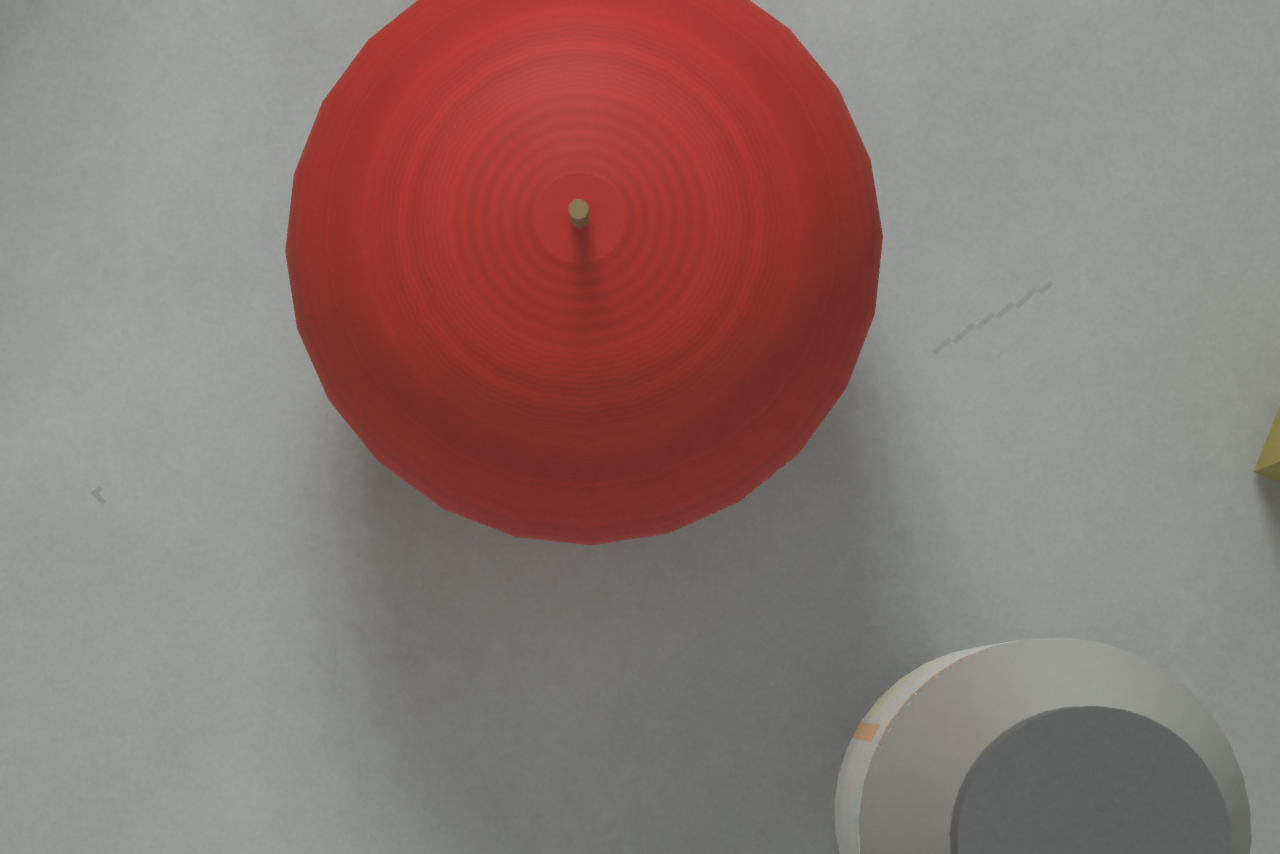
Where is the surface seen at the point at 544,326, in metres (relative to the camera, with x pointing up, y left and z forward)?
(0.013, 0.012, 0.561)

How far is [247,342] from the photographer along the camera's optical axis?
2.077 ft

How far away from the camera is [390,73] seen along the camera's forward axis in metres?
0.574

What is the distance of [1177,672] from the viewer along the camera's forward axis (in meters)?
0.630

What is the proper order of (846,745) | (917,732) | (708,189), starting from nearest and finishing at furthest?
1. (917,732)
2. (708,189)
3. (846,745)

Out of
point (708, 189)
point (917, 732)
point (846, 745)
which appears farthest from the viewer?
point (846, 745)

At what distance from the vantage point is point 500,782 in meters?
0.629

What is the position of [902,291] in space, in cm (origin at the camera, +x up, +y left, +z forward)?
(1.9, -3.8, 63.3)

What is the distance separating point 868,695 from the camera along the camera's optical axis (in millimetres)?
630

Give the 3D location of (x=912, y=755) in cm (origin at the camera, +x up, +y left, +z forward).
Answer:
(-3.9, -3.2, 52.0)

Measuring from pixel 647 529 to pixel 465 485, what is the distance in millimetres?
26

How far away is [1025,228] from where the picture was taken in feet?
2.079

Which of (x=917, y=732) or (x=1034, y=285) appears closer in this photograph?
(x=917, y=732)

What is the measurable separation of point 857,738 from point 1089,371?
0.070 meters

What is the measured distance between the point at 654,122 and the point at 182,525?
11.0 centimetres

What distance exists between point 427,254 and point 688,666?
0.307 ft

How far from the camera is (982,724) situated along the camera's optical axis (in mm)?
510

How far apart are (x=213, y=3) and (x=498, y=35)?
80mm

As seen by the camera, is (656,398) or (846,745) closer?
(656,398)

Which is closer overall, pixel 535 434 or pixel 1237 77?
pixel 535 434

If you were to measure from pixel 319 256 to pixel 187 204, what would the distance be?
0.063 meters

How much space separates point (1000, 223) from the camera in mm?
634

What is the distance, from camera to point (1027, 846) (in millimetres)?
484
